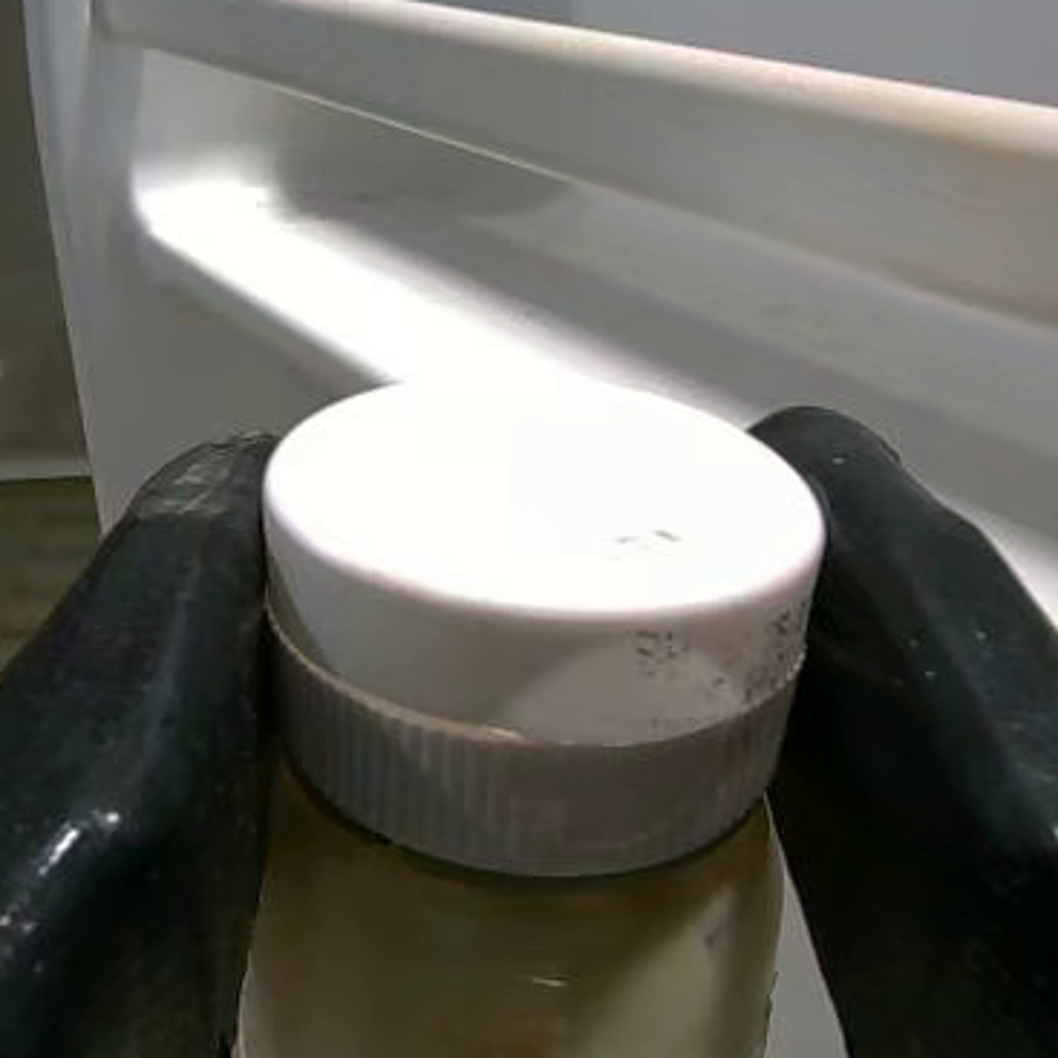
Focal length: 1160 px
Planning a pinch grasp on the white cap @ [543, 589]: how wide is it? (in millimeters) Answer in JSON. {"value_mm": 32}
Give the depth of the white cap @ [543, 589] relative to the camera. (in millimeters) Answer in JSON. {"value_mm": 65}
